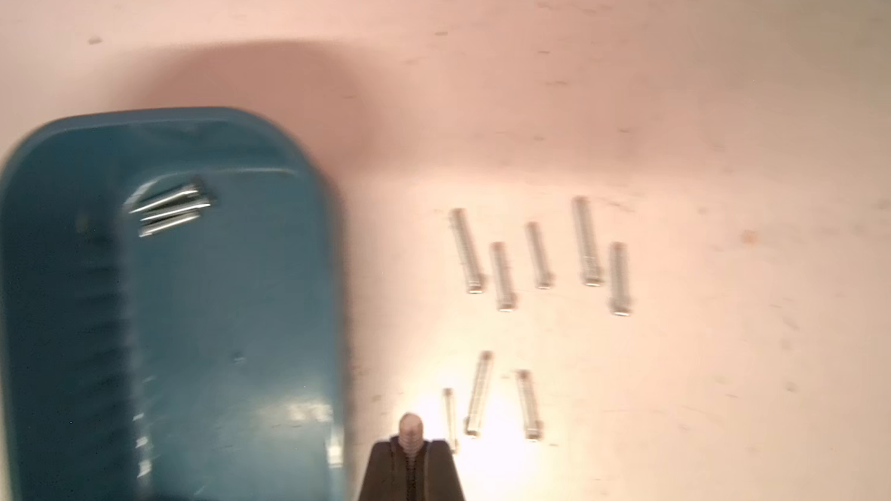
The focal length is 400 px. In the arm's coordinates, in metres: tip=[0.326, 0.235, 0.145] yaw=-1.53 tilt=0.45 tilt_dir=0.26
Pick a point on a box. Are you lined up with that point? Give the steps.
Box: at (236, 343)
Where the gripper would land: (449, 325)
Gap right in the picture: about -0.128 m
Gap up in the picture: about -0.014 m
Picture right, in the arm's axes = (cos(yaw), sin(yaw)) = (cos(-1.53), sin(-1.53)) = (0.041, -0.999)
Picture up, in the arm's axes = (-sin(yaw), cos(yaw)) = (0.999, 0.041)
Move = gap right * picture right + gap up * picture up = -0.128 * (0.041, -0.999) + (-0.014) * (0.999, 0.041) = (-0.019, 0.127) m
Target = tip + move = (0.326, 0.235) + (-0.019, 0.127) = (0.307, 0.362) m
Length of the move = sqrt((-0.019)^2 + 0.127^2) = 0.128 m
Lined up (within 0.02 m)? 0.128 >= 0.02, so no
